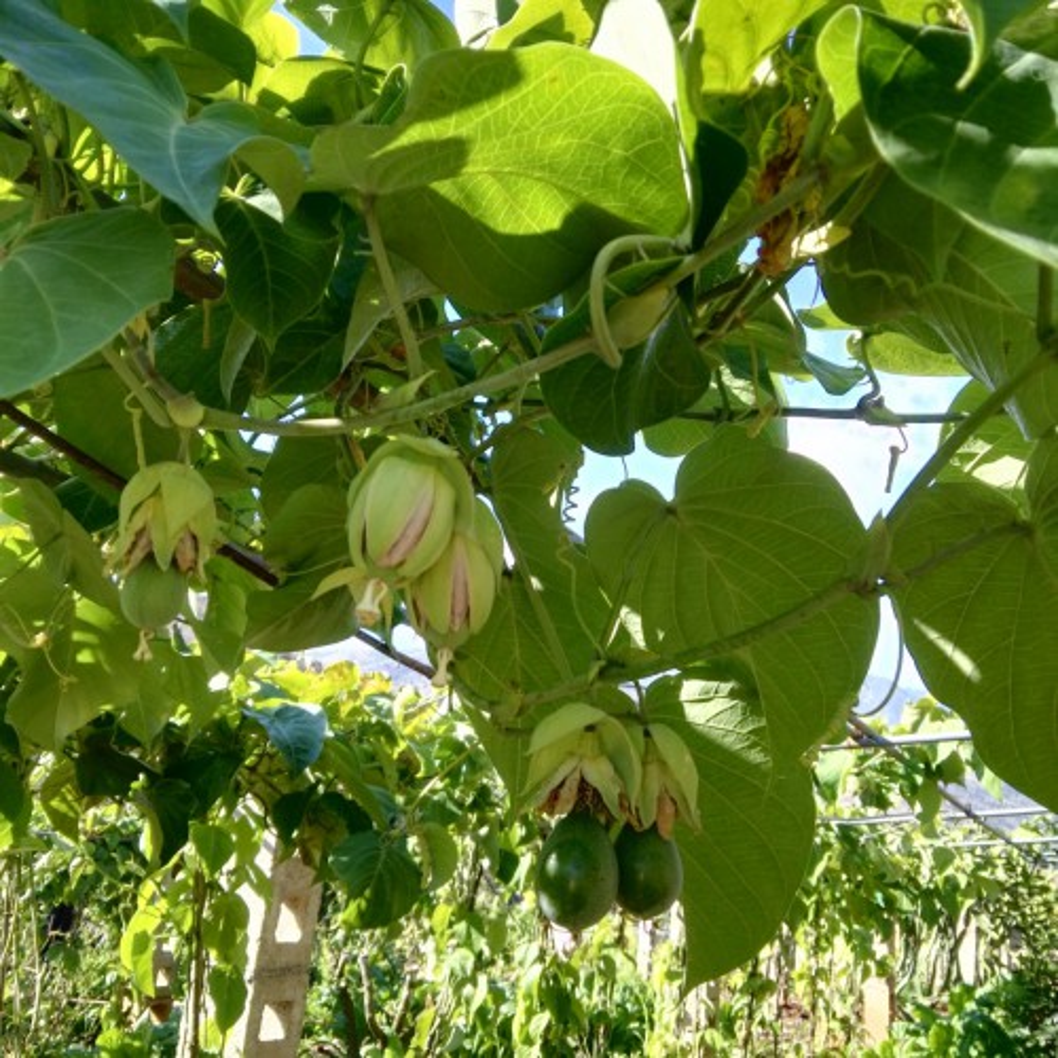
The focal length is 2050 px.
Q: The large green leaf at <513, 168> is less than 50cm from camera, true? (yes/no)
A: No.
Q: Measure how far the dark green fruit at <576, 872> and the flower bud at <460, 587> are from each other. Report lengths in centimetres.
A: 15.8cm.
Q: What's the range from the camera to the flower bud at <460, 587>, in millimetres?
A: 811mm.
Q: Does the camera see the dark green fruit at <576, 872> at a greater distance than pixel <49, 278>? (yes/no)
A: Yes.
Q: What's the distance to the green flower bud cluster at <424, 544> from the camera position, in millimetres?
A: 790mm.
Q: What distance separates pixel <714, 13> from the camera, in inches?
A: 31.6in.
